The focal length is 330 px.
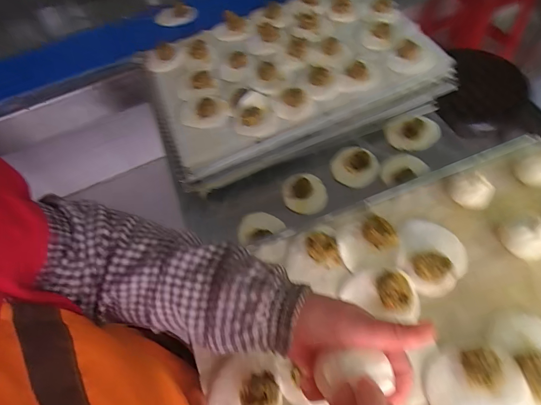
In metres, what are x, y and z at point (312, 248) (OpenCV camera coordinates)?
(0.058, 0.063, 0.444)

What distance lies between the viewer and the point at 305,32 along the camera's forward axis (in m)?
0.76

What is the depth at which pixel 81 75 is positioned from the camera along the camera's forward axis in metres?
0.90

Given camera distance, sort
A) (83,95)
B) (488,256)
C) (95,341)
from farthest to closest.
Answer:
(83,95) > (488,256) > (95,341)

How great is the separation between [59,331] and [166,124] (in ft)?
1.70

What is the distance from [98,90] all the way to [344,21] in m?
0.66

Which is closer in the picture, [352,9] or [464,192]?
[464,192]

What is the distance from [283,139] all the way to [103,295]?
44.5 centimetres

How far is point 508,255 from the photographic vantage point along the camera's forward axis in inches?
16.98

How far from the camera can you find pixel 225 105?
0.67 meters

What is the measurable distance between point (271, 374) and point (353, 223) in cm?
22.6

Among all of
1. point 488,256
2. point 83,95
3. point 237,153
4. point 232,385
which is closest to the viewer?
point 232,385

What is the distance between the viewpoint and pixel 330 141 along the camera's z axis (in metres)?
0.70

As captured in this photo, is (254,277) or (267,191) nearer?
(254,277)

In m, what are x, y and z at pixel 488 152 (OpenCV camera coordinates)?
(0.356, -0.082, 0.520)

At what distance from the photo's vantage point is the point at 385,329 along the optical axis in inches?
9.06

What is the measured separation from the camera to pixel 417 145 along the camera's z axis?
0.70 m

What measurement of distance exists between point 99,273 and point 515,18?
7.788 feet

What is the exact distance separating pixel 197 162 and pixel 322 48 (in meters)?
0.39

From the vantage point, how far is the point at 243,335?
0.26 m

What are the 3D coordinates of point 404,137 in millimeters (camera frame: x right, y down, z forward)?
(295, -144, 707)

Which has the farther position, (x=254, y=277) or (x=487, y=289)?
(x=487, y=289)

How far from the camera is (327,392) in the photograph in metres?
0.23
